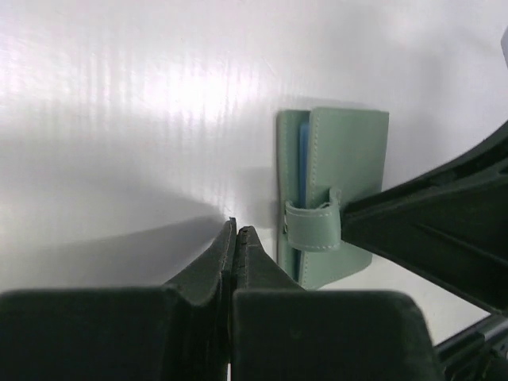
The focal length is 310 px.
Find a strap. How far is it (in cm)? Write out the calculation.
Position in the image: (313, 229)
Edge pixels: (285, 219), (340, 219)
Apparent size = 340 - 285 = 55 px
Actual size ~ 2.7 cm
Depth = focal length * actual size / apparent size = 310 * 2.7 / 55 = 15.2 cm
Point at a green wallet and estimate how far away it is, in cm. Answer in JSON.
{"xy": [330, 148], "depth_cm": 16.2}
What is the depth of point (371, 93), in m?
0.200
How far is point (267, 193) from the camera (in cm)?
16.7
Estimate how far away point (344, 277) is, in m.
0.199
